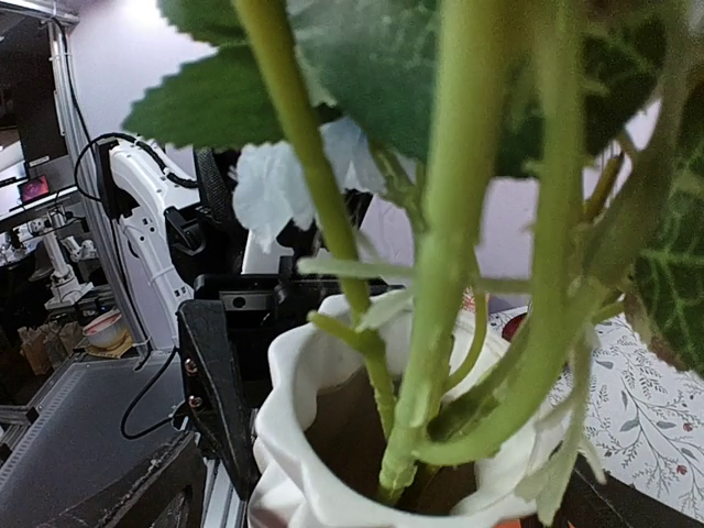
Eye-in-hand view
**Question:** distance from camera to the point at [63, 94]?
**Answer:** Depth: 51.5 cm.

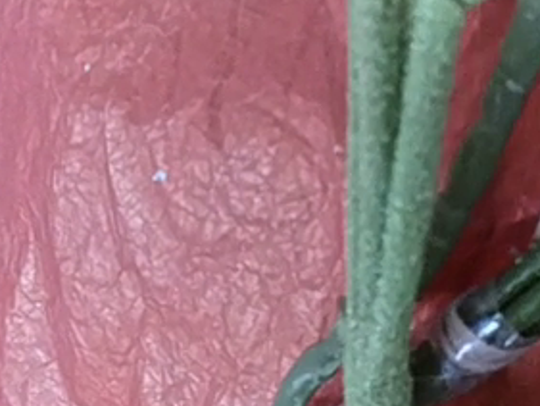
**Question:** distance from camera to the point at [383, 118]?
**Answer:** Depth: 6.2 cm.

